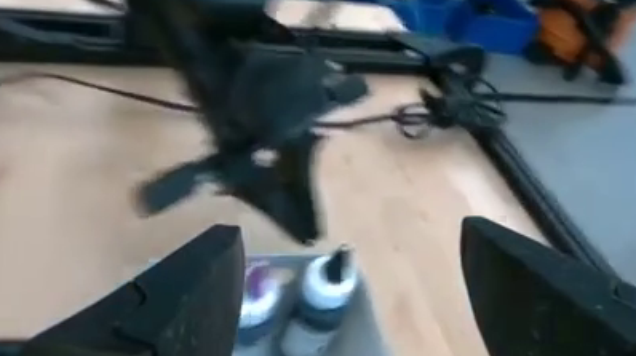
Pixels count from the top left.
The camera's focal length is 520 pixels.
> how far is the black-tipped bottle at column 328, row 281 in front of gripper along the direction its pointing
Still 15.2 centimeters.
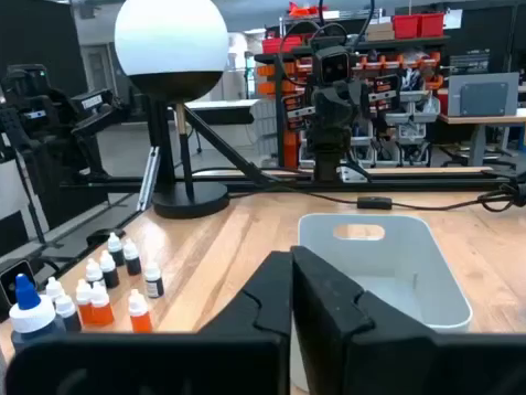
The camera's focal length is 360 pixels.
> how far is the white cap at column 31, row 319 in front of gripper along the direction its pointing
Still 11.0 centimeters.
